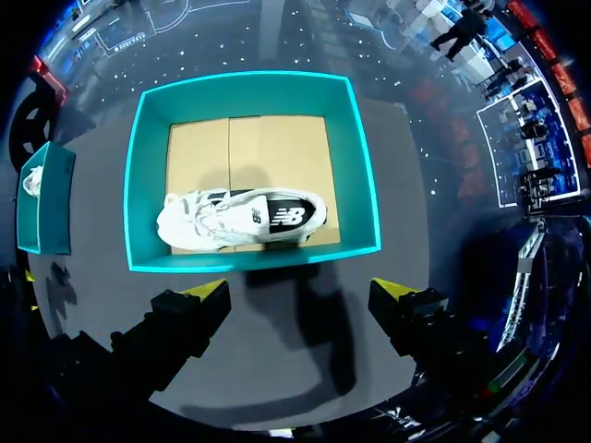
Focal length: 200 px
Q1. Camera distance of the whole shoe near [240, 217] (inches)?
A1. approx. 10.5 in

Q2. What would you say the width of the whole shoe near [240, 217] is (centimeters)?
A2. approx. 7.9 cm

